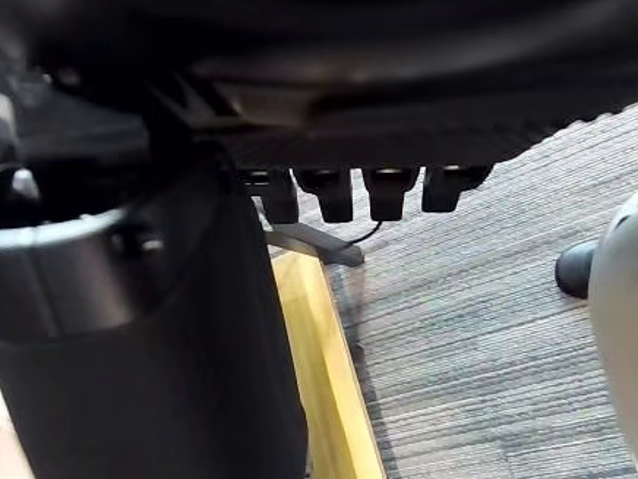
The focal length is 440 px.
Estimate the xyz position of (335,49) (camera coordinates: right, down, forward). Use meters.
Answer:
(0.002, -0.019, 0.047)

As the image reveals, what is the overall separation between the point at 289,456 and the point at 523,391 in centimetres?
51.5

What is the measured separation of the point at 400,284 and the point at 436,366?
0.378 feet

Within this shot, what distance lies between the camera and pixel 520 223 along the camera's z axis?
0.524m

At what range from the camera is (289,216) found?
5.07 inches

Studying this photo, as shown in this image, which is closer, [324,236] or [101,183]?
[101,183]

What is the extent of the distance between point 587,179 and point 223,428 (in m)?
0.563

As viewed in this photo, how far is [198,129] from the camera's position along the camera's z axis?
5.8cm

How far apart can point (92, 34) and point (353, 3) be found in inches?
1.03

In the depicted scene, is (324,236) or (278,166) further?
(324,236)

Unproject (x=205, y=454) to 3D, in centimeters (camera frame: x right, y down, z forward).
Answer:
(-1.3, 2.4, 4.8)

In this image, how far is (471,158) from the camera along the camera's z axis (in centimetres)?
7.5

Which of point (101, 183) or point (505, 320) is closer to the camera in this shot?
point (101, 183)

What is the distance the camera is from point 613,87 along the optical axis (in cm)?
5.1

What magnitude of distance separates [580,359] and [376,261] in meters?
0.270

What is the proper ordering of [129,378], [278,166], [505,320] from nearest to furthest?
[129,378] < [278,166] < [505,320]

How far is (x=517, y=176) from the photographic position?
1.755ft

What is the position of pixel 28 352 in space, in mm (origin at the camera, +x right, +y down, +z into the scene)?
(-26, 10, 40)

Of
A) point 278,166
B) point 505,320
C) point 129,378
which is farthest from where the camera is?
point 505,320

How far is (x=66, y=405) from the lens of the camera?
41 millimetres

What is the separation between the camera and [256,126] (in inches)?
2.34

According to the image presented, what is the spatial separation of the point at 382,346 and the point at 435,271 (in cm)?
12.1

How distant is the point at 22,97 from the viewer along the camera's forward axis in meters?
0.049
